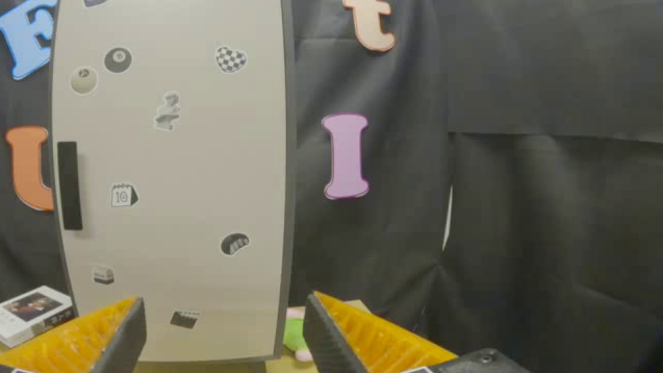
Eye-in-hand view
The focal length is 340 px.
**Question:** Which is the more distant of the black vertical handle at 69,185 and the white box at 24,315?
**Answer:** The white box

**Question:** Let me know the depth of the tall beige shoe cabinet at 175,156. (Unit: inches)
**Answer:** 16.0in

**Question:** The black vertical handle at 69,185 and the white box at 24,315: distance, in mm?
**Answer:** 519mm

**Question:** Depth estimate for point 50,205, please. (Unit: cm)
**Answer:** 80.6cm

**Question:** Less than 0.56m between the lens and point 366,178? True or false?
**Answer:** False

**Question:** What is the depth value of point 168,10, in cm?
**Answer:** 36.9cm

